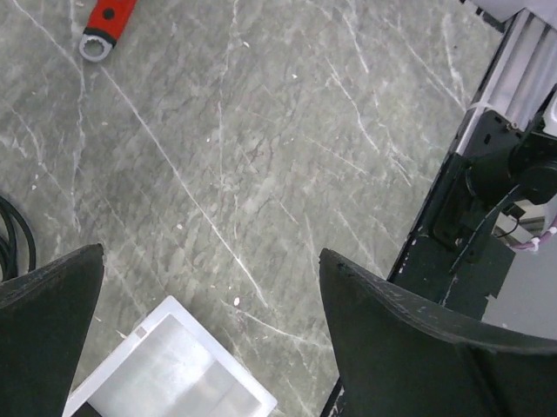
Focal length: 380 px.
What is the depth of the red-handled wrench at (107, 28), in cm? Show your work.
Physical size ≈ 3.4 cm
Endpoints: (89, 19), (120, 34)
Size in pixels = √((120 - 89)² + (34 - 19)²) = 34 px
Depth = focal length · physical size / size in pixels = 380 · 3.4 / 34 = 38.0 cm
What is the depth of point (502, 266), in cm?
44.7
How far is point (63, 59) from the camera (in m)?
0.389
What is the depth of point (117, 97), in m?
0.394
